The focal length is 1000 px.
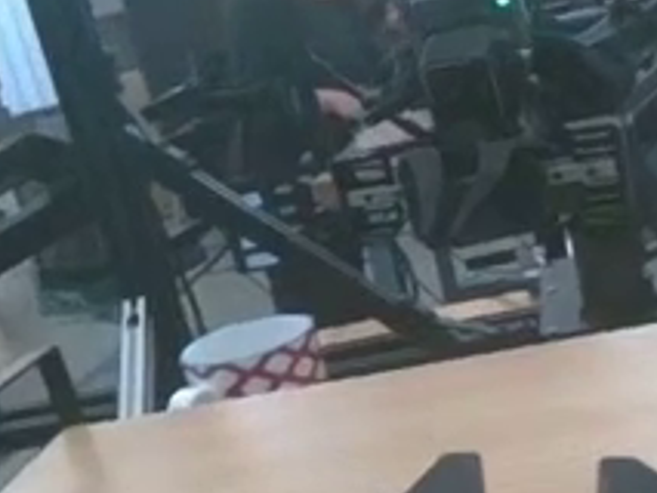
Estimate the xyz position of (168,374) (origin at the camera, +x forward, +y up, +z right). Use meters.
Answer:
(0.730, -0.093, -0.113)

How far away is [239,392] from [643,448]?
324 millimetres

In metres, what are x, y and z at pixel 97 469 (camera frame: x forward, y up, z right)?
(0.349, -0.077, -0.079)

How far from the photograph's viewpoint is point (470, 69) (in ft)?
2.201

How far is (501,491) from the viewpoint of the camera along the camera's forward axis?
0.845 ft

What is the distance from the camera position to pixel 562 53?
730 mm

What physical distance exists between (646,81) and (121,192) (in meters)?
0.415

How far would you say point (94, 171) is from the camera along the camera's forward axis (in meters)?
0.737

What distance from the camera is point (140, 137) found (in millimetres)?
745

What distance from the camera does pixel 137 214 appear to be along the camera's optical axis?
741 millimetres

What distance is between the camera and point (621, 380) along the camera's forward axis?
0.315 meters

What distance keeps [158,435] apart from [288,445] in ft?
0.207

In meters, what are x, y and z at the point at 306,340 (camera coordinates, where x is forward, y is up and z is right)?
(0.577, -0.055, -0.011)

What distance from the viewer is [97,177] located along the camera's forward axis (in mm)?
736

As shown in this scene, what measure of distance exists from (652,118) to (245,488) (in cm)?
59.5

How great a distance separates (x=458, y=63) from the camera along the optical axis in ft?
2.215
